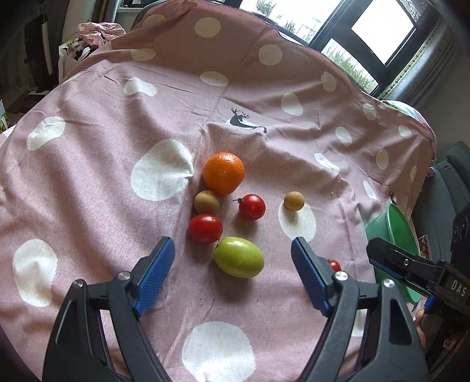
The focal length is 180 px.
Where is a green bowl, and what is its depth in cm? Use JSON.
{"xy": [387, 227], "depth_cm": 19.8}
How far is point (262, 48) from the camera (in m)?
0.364
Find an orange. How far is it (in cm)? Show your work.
Pixel: (224, 170)
Edge pixels: (212, 190), (234, 155)
Size in the image = sqrt((234 - 212)**2 + (190 - 155)**2) = 41 px
Physical size ~ 4.3 cm
Distance from the camera = focal length * physical size / size in the image = 180 * 4.3 / 41 = 18.9 cm
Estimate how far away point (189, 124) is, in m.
0.210
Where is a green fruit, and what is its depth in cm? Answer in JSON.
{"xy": [237, 256], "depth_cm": 14.0}
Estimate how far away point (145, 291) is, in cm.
6.9
